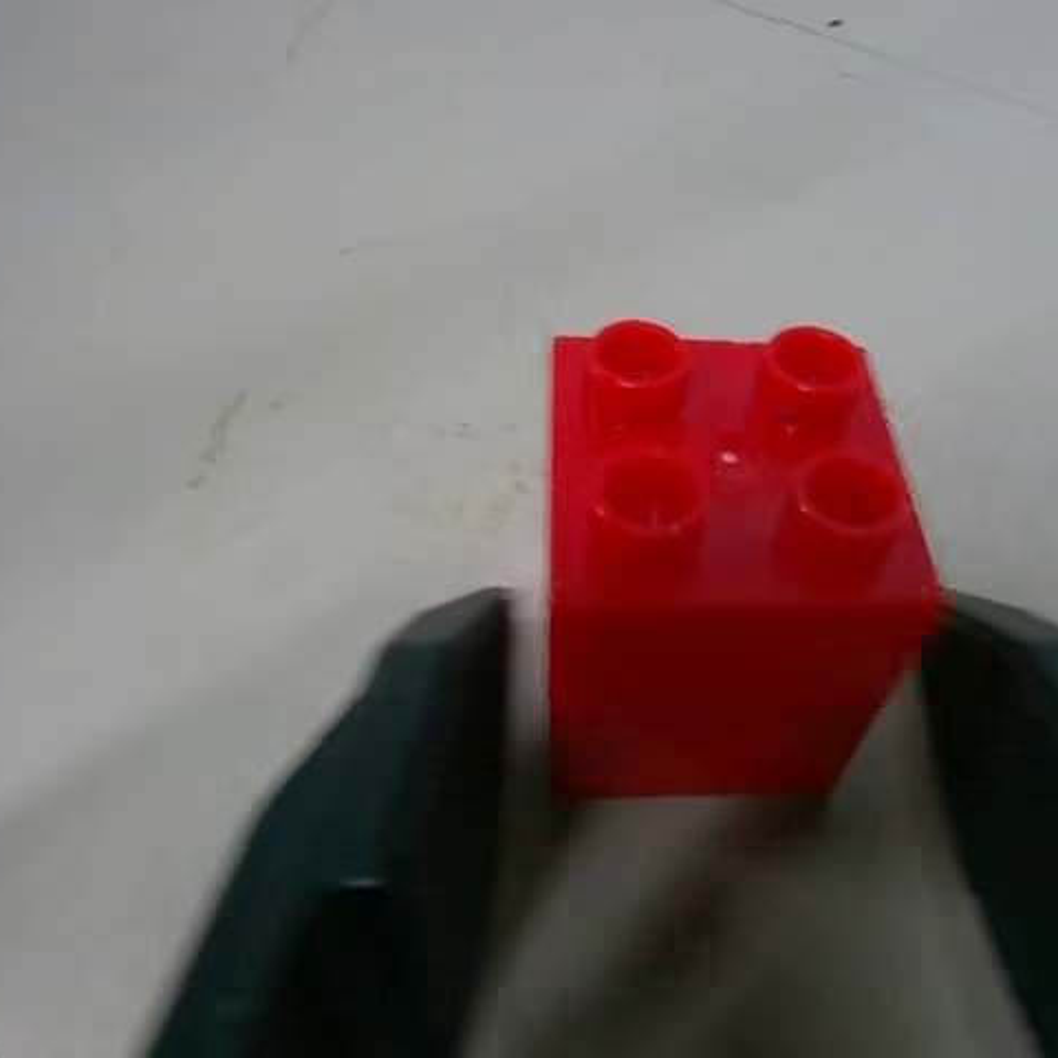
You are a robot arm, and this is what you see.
What's the camera's distance to the red cube (centimetres)? Tell me briefly.
=> About 7.2 cm.
What length does the red cube have (centimetres)? Tell me briefly.
=> close to 4.8 cm
Tell me the width of the red cube in the real world. In centimetres, please. Tell me briefly.
=> 3.2 cm, roughly.
